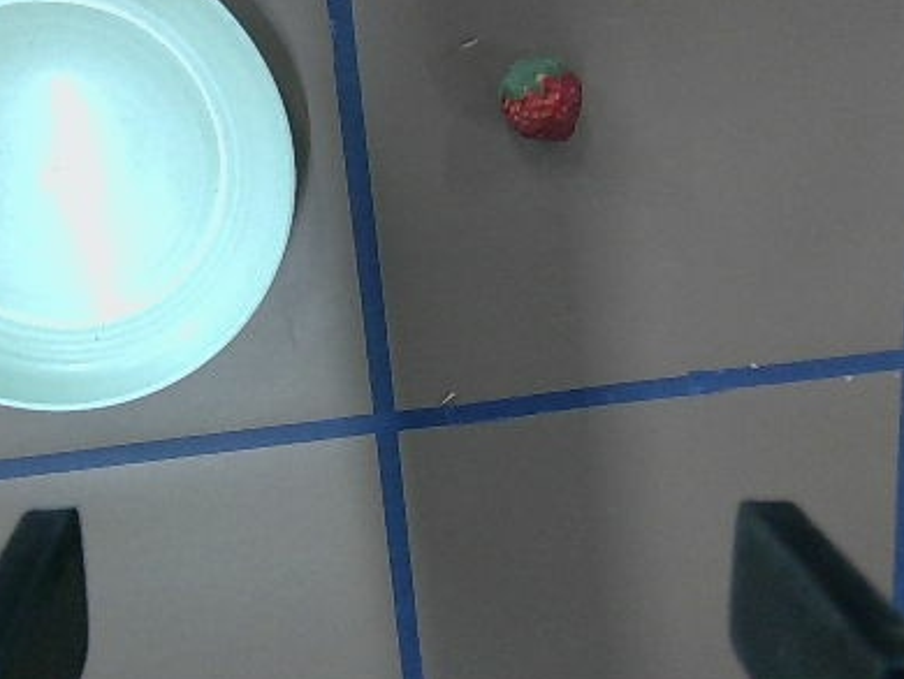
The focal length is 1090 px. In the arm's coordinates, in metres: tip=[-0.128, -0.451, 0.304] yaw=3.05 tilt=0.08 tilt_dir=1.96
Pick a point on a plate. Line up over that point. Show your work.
Plate: pixel (45, 156)
Spot straight below the gripper: (344, 156)
Gap right in the image: about -0.123 m
Gap up in the image: about 0.004 m
Image right, in the arm's axes = (cos(yaw), sin(yaw)) = (cos(3.05), sin(3.05)) = (-0.996, 0.091)
Image up, in the arm's axes = (-sin(yaw), cos(yaw)) = (-0.091, -0.996)
Move = gap right * image right + gap up * image up = -0.123 * (-0.996, 0.091) + 0.004 * (-0.091, -0.996) = (0.122, -0.015) m
New position = tip + move = (-0.128, -0.451) + (0.122, -0.015) = (-0.006, -0.466) m
Distance to move = sqrt(0.122^2 + (-0.015)^2) = 0.123 m
Lined up already (within 0.02 m)? 0.123 >= 0.02, so no
